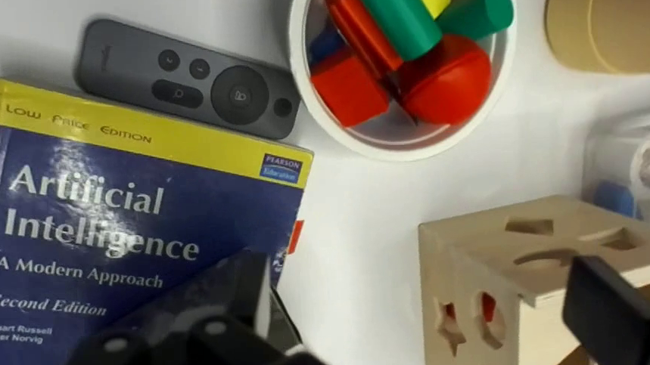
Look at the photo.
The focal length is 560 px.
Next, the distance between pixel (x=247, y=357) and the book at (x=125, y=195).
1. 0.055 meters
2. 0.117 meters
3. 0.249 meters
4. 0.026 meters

3

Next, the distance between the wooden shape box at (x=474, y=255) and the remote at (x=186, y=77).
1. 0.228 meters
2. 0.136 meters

1

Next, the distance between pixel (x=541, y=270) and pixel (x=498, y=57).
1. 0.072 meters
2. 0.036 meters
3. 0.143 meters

3

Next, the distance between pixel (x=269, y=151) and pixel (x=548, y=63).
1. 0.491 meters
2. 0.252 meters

2

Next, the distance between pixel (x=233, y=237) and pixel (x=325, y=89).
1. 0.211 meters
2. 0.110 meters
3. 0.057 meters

2

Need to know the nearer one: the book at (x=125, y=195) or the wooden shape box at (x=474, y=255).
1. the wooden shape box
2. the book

2

